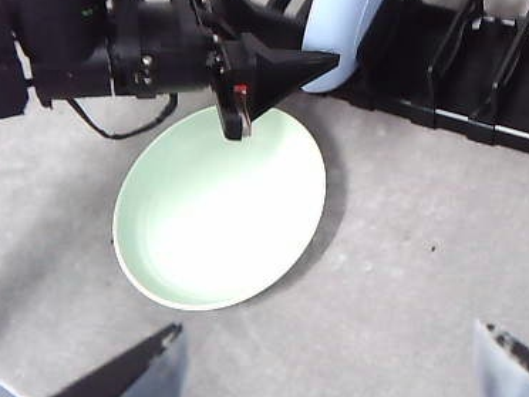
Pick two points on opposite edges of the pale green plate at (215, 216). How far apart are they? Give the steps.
Physical span ~ 19.1 cm
Edge pixels: (116, 207), (322, 211)
Apparent span = sqrt((322 - 116)**2 + (211 - 207)**2) = 206 px
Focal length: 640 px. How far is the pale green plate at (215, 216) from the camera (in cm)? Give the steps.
Depth = focal length * physical span / apparent span = 640 * 19.1 / 206 = 59.3 cm
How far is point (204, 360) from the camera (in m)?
0.53
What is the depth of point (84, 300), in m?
0.58
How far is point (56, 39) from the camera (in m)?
0.38
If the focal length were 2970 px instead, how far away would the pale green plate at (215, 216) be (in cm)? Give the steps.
Depth = focal length * physical span / apparent span = 2970 * 19.1 / 206 = 275.4 cm
